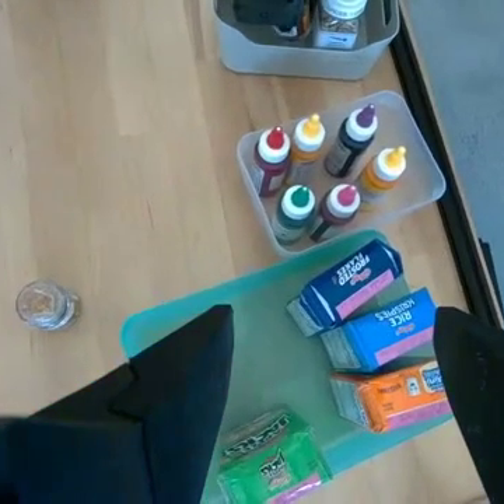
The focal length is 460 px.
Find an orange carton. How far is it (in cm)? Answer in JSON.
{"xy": [396, 396], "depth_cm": 33.6}
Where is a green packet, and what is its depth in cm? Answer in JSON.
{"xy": [262, 451], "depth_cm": 32.0}
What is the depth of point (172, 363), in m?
0.07
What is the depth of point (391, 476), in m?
0.44
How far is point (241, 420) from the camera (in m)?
0.43
